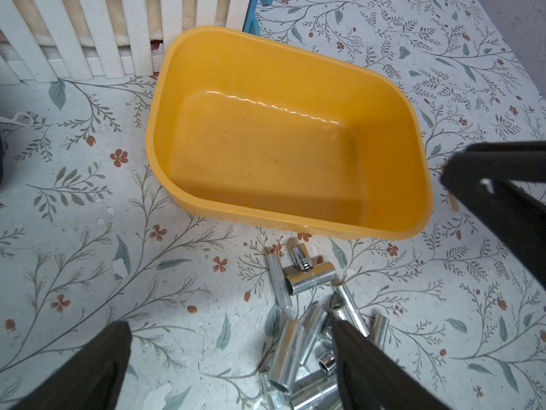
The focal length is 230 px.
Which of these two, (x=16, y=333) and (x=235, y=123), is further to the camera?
(x=235, y=123)

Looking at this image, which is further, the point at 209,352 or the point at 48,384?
the point at 209,352

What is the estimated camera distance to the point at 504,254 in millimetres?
327

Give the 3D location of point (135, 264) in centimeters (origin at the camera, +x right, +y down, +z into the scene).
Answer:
(-11.7, 4.7, 18.0)

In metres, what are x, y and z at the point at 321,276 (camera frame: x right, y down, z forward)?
(0.042, 0.061, 0.221)

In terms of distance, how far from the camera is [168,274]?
18.7 centimetres

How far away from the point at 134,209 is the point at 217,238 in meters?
0.079

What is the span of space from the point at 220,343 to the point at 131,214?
0.129 meters

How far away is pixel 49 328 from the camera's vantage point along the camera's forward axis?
147 mm

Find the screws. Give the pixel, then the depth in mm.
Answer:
(310,330), 212 mm

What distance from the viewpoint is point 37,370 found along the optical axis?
13.8 centimetres

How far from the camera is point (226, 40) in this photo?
0.205m

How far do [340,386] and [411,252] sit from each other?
0.740 feet

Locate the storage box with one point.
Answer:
(296, 219)

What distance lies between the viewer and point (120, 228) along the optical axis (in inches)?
7.20

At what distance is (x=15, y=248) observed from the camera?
15.1 cm

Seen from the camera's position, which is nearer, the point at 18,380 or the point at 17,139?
the point at 18,380

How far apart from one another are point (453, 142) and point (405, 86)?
0.322 feet

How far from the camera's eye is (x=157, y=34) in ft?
0.661
